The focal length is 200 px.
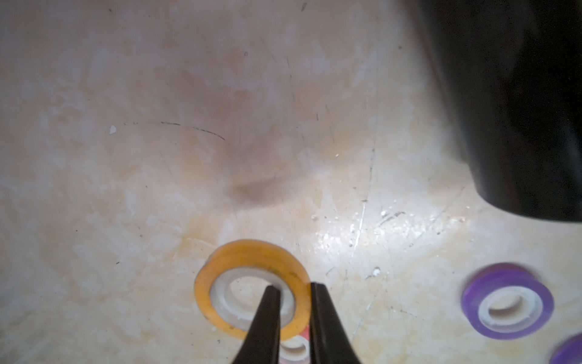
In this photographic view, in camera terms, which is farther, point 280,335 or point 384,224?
point 384,224

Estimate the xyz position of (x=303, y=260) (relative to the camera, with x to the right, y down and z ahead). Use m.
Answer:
(0.009, 0.060, 0.162)

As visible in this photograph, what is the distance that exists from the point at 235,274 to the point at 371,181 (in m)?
0.100

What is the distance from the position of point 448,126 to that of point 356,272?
4.48 inches

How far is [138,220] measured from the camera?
0.561 feet

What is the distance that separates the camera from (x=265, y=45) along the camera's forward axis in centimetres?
12.3

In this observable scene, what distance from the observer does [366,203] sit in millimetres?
143

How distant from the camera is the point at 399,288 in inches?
6.26

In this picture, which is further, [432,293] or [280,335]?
[432,293]

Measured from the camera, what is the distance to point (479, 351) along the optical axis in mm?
168

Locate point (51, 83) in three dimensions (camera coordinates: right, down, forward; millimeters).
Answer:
(-174, -65, 147)

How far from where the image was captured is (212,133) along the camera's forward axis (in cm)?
14.2

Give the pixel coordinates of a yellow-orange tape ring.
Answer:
(221, 270)

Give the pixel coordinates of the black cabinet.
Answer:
(520, 94)

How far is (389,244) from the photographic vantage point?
14.9 cm

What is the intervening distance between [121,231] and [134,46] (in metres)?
0.138

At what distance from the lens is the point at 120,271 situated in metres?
0.190

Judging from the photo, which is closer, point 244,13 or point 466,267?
point 244,13
